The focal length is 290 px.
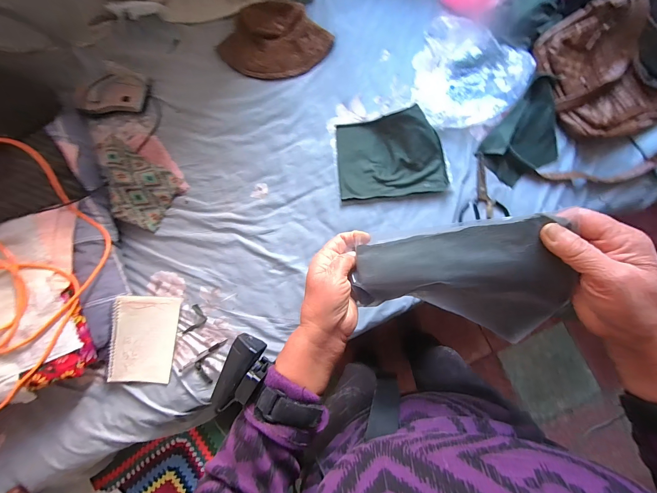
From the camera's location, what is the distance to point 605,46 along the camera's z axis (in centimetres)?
68.5

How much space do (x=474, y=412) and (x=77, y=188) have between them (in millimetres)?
933

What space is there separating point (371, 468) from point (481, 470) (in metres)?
0.07

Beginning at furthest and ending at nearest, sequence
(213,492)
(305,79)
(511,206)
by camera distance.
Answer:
1. (305,79)
2. (511,206)
3. (213,492)

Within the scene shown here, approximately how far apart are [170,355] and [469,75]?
1.06 m

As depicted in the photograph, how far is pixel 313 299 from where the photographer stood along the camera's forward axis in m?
0.30

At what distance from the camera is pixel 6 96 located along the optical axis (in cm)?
72.4

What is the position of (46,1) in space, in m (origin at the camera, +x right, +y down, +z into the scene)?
(-0.757, -0.658, 0.775)

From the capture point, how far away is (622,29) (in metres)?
0.66

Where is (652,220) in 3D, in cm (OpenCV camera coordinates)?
(163.4, -12.9, 145.7)

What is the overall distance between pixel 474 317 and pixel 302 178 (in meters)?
0.53

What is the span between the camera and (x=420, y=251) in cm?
29.1

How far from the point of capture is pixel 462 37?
2.493 ft

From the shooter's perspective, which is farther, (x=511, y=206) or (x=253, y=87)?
(x=253, y=87)

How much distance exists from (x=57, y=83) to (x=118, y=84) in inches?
6.98

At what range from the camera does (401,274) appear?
0.30m

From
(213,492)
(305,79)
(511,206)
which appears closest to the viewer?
(213,492)

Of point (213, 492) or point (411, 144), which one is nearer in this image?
point (213, 492)

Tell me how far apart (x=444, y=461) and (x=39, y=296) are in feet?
2.69

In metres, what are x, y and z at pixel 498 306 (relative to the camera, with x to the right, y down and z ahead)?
(0.233, 0.082, 0.395)

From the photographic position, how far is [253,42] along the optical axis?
799 mm

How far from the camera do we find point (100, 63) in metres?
0.78
